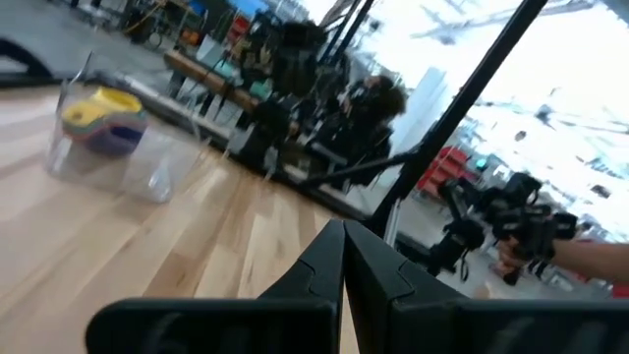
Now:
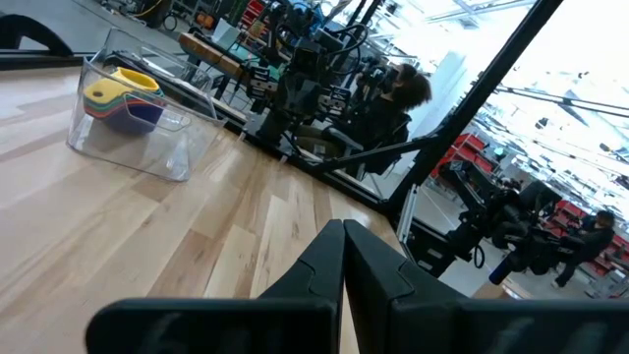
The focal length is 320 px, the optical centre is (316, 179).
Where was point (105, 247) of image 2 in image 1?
[83, 273]
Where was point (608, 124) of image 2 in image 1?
[582, 136]
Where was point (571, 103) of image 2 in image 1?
[547, 117]
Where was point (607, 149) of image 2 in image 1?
[582, 160]
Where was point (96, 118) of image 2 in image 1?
[75, 140]
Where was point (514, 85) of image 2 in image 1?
[492, 99]
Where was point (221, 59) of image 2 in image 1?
[206, 77]
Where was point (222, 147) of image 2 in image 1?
[206, 166]
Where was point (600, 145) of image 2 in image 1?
[576, 156]
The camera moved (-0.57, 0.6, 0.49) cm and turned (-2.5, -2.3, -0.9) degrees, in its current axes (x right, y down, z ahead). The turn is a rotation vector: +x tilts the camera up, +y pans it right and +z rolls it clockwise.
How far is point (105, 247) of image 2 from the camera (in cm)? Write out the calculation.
In image 1: (83, 273)
Lens distortion: small
Without the rotation = (83, 273) rotated by (2.5, 2.3, 0.9) degrees = (103, 252)
Parallax in y = 252 − 247 = 5 px, too small to triangulate
Estimated depth ≈ 28.6 cm
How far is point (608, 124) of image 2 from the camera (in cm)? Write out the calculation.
In image 1: (582, 136)
Lens distortion: small
Without the rotation = (582, 136) rotated by (2.5, 2.3, 0.9) degrees = (607, 124)
Parallax in x = 607 − 608 = -1 px, too small to triangulate
Estimated depth ≈ 388.9 cm
